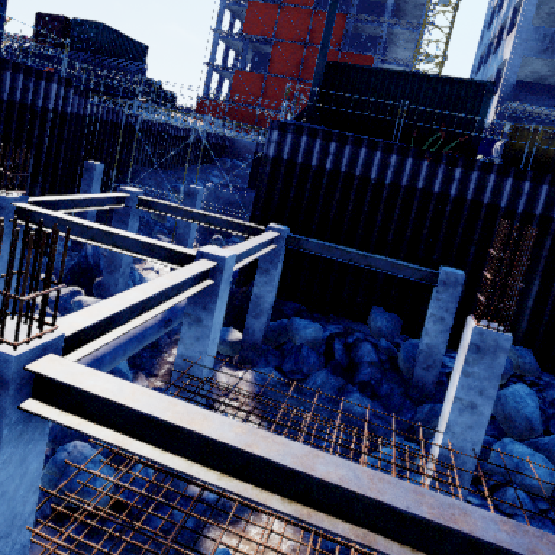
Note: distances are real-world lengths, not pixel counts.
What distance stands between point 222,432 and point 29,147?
613 inches

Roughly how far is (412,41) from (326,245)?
164 ft

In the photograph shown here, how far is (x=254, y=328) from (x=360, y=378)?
3.38m

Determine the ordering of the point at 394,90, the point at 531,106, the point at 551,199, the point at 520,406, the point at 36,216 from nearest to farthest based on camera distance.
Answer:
the point at 36,216
the point at 520,406
the point at 551,199
the point at 394,90
the point at 531,106

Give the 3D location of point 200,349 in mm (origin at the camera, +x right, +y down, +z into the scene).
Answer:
(-1476, 1312, 9152)

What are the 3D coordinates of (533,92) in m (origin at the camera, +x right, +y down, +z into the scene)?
(19.35, -14.10, 33.51)

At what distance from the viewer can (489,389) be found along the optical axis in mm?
8004

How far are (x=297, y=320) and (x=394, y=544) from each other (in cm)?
1090

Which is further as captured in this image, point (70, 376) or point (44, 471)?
point (44, 471)

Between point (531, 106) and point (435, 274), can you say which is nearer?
point (435, 274)

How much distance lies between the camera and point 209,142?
4022cm

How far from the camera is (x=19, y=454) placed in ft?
14.4

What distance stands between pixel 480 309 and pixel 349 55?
48.3 meters

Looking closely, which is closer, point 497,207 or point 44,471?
point 44,471

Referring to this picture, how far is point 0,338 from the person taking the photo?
156 inches

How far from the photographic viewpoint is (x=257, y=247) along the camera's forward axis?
11804mm

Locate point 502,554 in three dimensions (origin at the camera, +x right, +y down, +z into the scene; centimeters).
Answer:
(155, 187, 353)

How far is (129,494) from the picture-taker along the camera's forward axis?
983cm

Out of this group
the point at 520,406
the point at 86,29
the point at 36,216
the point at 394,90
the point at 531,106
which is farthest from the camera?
the point at 86,29

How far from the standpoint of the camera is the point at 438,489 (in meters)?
7.81

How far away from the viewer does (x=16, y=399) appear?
410cm

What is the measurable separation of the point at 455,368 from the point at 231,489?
5.82 meters

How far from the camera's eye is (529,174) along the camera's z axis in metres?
13.7
